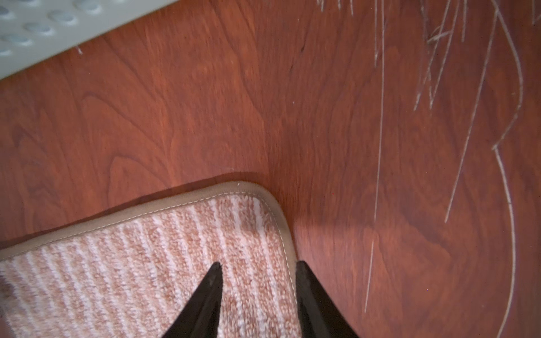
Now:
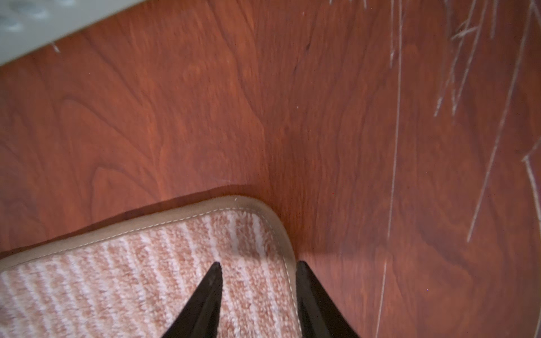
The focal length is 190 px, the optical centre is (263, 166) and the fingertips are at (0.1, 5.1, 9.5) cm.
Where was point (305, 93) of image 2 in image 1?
[300, 90]
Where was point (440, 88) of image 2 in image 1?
[419, 85]
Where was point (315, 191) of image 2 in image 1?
[309, 177]
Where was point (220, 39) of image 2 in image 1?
[225, 42]
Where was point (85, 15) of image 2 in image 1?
[107, 22]
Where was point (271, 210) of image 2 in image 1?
[270, 194]
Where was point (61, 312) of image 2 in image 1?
[80, 289]
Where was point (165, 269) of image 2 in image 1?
[174, 248]
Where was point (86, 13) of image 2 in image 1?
[109, 20]
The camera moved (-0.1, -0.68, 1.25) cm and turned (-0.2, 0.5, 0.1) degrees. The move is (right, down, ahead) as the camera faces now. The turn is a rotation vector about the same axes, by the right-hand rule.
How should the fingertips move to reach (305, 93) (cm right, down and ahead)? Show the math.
Same point in image 1: (300, 90)
Lens distortion: small
With the camera's turn undone = (300, 90) rotated by (0.2, -0.5, -0.1) degrees = (298, 89)
Parallax in x = 298 - 305 = -7 px, too small to triangulate
Depth: about 9.5 cm
Right of the camera: about 2.1 cm
Down from the camera: about -3.4 cm
Offset = (right, down, depth) - fingertips = (2.1, -3.4, 9.5) - (0.1, 5.1, 9.5) = (2.0, -8.5, 0.0) cm
Between the fingers? no
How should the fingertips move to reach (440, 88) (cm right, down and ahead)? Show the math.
Same point in image 1: (419, 85)
Lens distortion: small
With the camera's turn undone = (419, 85) rotated by (0.2, -0.5, -0.1) degrees = (416, 85)
Parallax in x = 416 - 440 = -24 px
Pixels from centre = 416 - 263 = 153 px
Depth = (focal length * move right - pixels from centre * move ahead) / parallax = (190 * (-0.1) - 153 * 1.25) / (-24) = (-19 - 191.25) / (-24) = -210.25 / (-24) = 8.8 cm
Right of the camera: about 8.2 cm
Down from the camera: about -3.4 cm
Offset = (right, down, depth) - fingertips = (8.2, -3.4, 8.8) - (0.1, 5.1, 9.5) = (8.1, -8.5, -0.7) cm
Between the fingers? no
